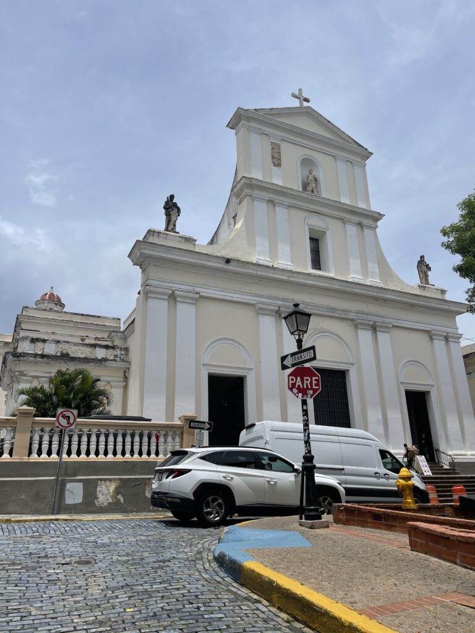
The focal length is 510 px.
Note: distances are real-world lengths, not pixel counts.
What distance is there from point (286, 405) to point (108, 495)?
8.10 meters

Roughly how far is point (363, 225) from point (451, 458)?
419 inches

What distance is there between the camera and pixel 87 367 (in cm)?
2128

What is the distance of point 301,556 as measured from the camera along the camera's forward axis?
5582 mm

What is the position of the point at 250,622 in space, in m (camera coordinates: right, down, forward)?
(0.10, 2.32, 3.87)

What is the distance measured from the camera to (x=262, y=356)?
18.5 m

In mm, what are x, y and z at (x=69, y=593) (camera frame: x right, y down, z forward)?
(-1510, 2488, 4586)

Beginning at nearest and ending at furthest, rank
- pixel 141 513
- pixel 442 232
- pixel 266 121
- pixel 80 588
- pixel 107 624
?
pixel 107 624
pixel 80 588
pixel 141 513
pixel 442 232
pixel 266 121

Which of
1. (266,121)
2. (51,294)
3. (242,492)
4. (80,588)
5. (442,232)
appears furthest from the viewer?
(51,294)

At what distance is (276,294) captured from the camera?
64.5 feet

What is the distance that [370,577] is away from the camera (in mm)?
4680

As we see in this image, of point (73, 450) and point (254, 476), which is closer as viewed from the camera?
point (254, 476)

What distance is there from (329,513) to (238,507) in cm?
231

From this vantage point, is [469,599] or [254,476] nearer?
[469,599]

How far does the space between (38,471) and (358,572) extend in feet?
27.7

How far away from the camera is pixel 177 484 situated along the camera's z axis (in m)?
9.18

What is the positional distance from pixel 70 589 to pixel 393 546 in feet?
12.1

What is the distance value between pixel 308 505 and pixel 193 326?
983cm

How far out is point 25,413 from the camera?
11.5 metres

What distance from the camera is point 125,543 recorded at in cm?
706

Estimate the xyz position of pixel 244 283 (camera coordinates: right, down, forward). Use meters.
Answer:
(0.27, -1.25, 19.20)

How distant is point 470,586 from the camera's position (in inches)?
170
